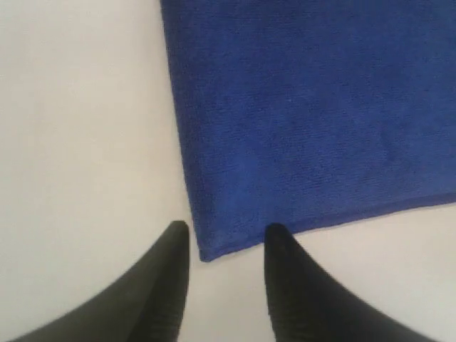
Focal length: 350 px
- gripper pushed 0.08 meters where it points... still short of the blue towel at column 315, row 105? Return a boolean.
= false
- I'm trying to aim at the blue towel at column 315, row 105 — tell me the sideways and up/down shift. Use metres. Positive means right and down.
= [0.04, -0.04]
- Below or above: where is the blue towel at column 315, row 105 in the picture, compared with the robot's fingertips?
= above
